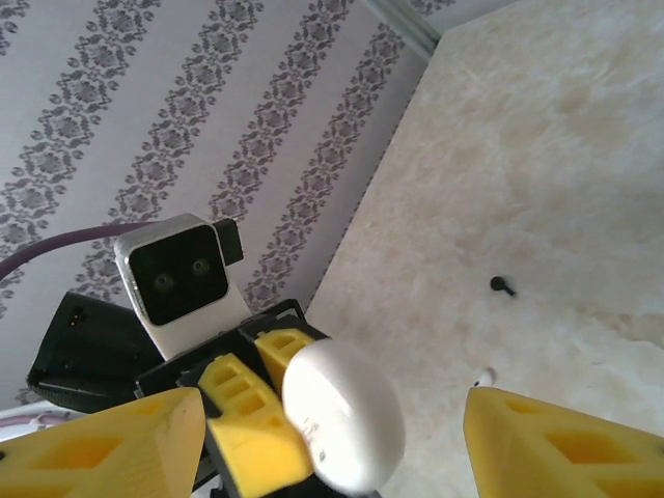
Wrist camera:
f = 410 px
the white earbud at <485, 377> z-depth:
16.3 in.
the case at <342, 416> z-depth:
4.7 in.
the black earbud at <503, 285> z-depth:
17.0 in.
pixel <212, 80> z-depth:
26.9 in.
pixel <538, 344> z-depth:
15.1 in.
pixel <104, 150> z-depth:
25.1 in.
